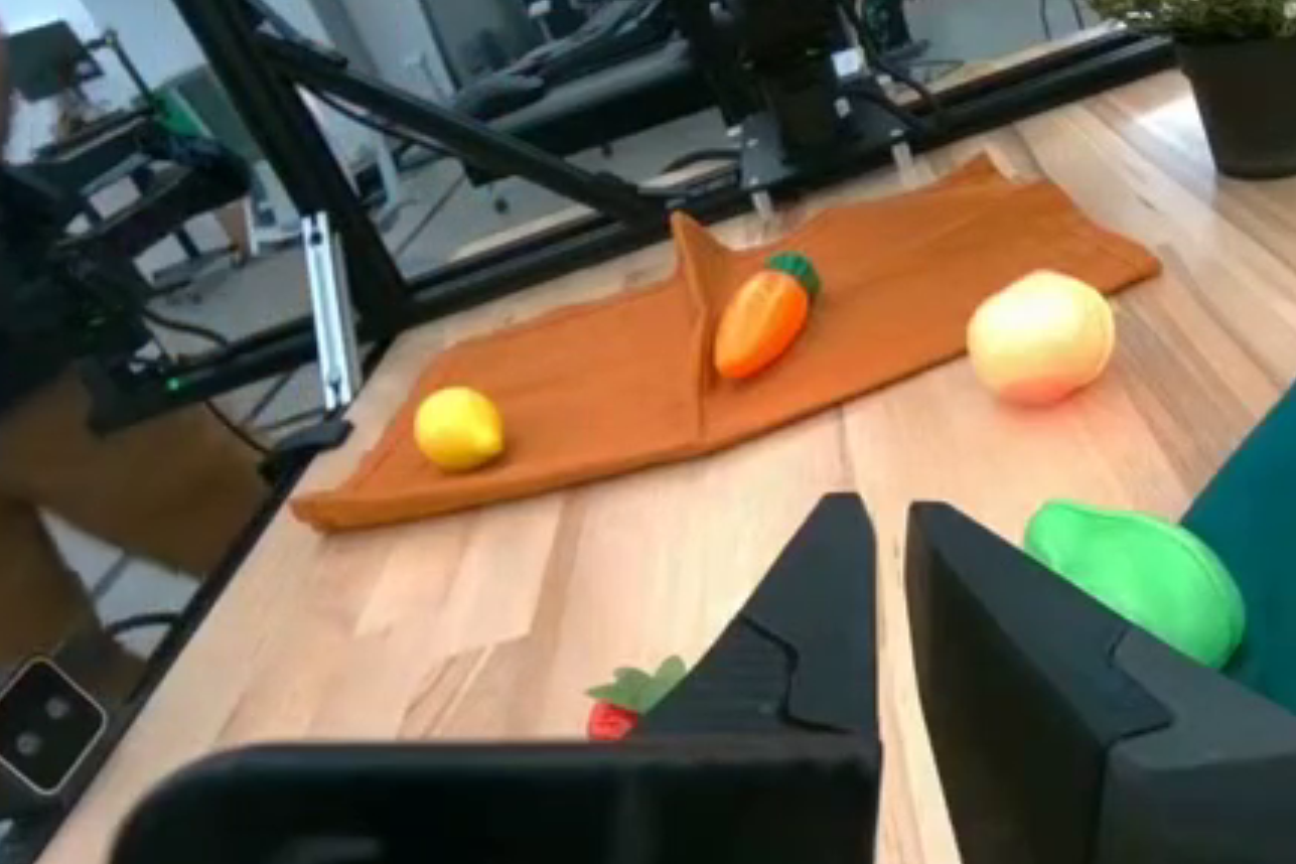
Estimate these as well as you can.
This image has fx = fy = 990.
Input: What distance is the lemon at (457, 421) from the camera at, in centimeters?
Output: 50.2cm
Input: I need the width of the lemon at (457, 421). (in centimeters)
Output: 4.6cm
